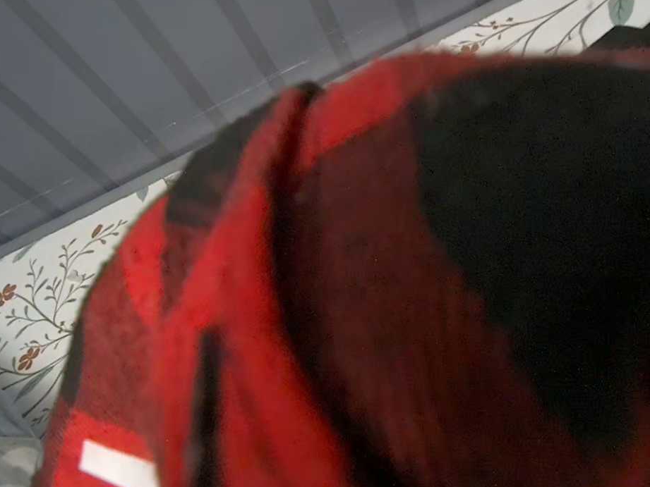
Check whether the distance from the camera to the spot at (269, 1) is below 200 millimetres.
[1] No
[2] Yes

[1] No

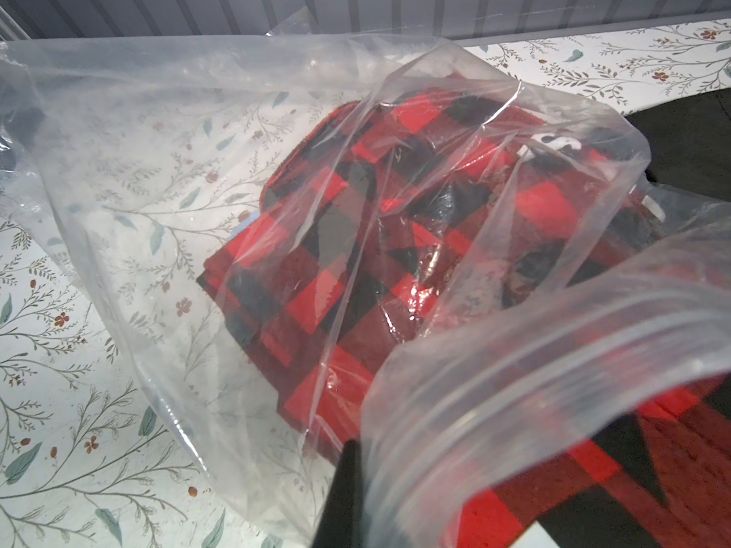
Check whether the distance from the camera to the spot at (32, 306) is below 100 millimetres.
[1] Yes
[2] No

[2] No

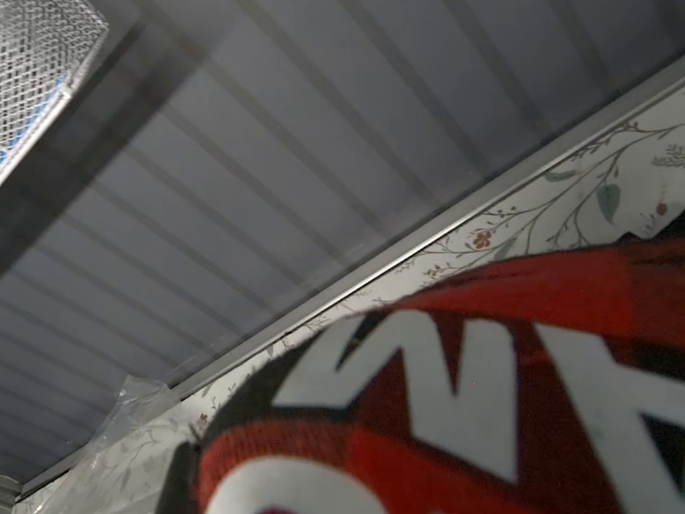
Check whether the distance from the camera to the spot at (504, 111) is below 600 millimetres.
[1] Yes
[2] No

[1] Yes

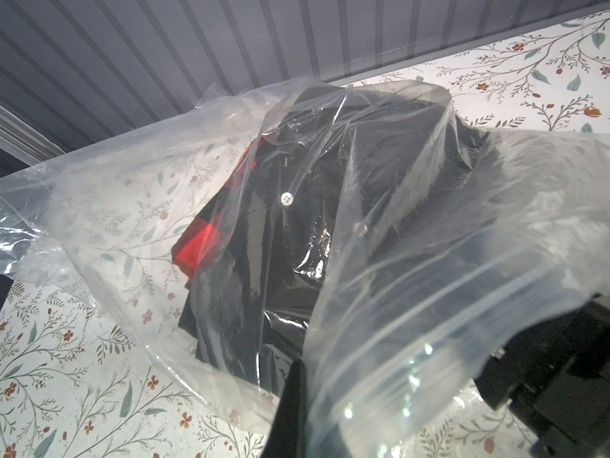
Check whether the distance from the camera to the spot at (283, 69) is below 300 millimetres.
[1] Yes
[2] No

[2] No

